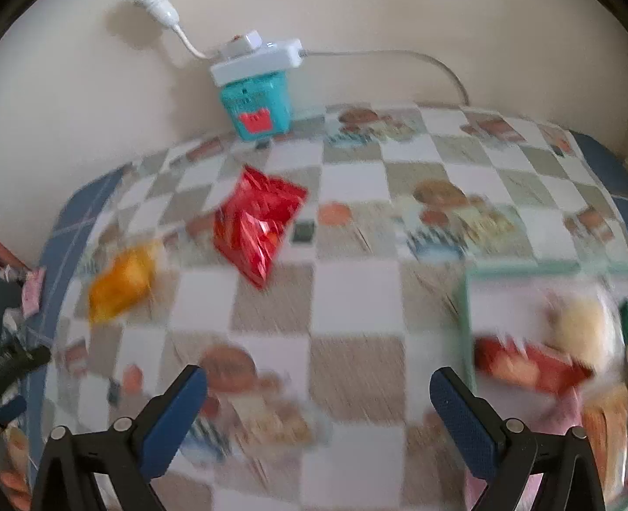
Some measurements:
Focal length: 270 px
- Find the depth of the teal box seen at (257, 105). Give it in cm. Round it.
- 29 centimetres.
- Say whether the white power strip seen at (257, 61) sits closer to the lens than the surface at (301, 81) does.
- Yes.
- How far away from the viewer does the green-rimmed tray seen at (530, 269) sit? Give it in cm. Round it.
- 15 centimetres.
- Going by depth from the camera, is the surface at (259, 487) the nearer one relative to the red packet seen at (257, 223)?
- Yes.
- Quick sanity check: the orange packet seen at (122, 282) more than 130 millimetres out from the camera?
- Yes.
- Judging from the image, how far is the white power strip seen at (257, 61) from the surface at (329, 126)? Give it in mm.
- 128 millimetres.
